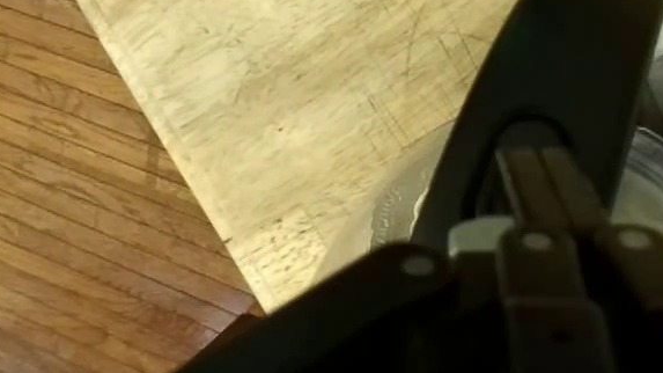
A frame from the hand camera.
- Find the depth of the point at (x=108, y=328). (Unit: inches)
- Looks like 73.3 in.
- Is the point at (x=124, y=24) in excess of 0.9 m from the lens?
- no
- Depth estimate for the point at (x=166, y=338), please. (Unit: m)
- About 1.805 m.
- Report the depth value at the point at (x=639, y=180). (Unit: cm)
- The depth is 30.1 cm.
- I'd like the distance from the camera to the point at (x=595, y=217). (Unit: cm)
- It's about 13.6 cm away.
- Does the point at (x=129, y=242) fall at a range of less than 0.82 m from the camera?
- no
